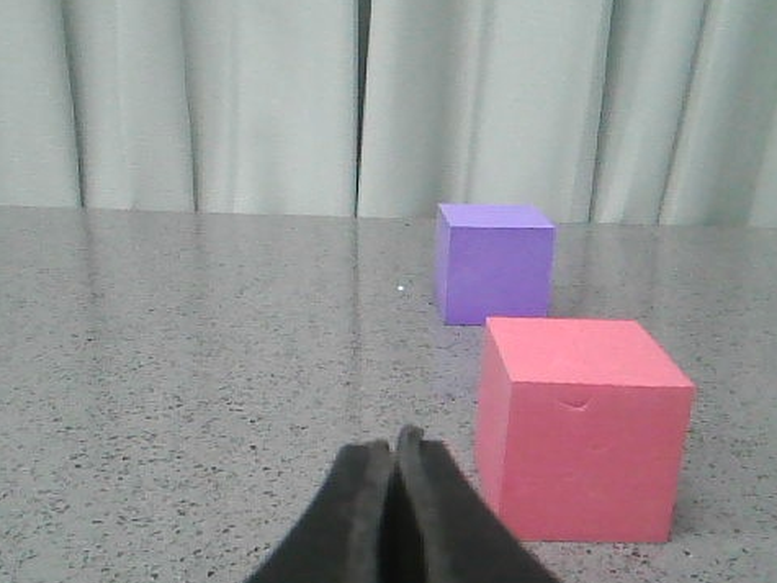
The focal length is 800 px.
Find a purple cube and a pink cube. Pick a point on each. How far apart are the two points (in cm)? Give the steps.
Purple cube: pixel (493, 248), depth ≈ 45.5 cm
Pink cube: pixel (583, 410), depth ≈ 25.8 cm
Gap across the image ≈ 6.7 cm
Depth gap = 45.5 - 25.8 = 19.7 cm
Straight-line distance = √(gap across the image² + depth gap²) = √(6.7² + 19.7²) = 20.8 cm
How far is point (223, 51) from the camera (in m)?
0.675
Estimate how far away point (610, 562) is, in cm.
26.7
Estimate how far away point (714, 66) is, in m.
0.688
